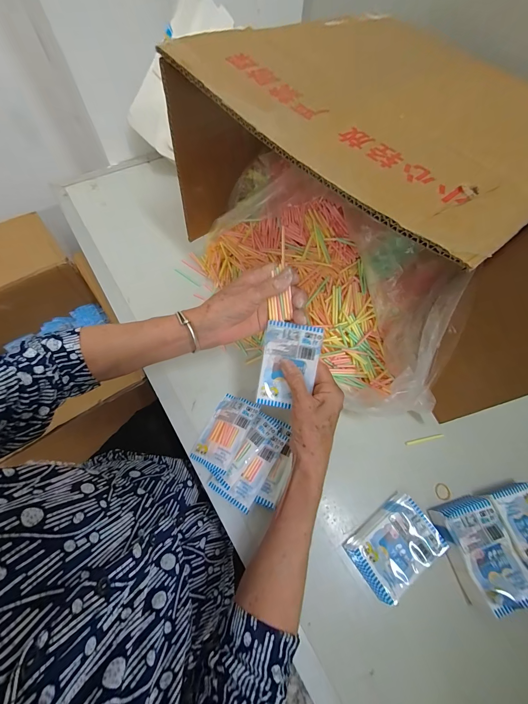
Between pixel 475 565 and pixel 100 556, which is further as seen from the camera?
pixel 475 565

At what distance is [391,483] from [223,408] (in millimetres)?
261

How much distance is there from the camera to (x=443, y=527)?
0.363 m

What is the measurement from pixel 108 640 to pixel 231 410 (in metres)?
0.247

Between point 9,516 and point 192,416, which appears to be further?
point 192,416

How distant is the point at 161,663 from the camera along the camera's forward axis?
0.734ft

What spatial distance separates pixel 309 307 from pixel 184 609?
40.7 cm

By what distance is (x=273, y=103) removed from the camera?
27.1cm

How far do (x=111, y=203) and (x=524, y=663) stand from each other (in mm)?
1109

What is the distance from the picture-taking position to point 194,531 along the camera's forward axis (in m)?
0.374

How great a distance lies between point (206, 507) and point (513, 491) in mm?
427

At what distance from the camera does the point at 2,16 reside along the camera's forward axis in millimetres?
554

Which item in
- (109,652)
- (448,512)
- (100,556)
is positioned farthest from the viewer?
(448,512)

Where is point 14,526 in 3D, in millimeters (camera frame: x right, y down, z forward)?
(-180, 126, 202)

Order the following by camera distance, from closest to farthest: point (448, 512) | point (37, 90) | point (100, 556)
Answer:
point (100, 556) → point (448, 512) → point (37, 90)

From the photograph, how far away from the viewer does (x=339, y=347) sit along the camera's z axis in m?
0.438

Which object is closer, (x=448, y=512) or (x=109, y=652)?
(x=109, y=652)

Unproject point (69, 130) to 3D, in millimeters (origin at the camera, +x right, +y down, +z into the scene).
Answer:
(-520, -592, 746)

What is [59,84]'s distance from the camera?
67.0 cm

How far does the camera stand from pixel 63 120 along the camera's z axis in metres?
0.727

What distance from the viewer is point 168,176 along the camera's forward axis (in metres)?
0.633

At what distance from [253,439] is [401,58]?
53.7 centimetres

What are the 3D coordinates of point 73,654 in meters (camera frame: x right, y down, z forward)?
(-0.122, 0.193, 0.178)
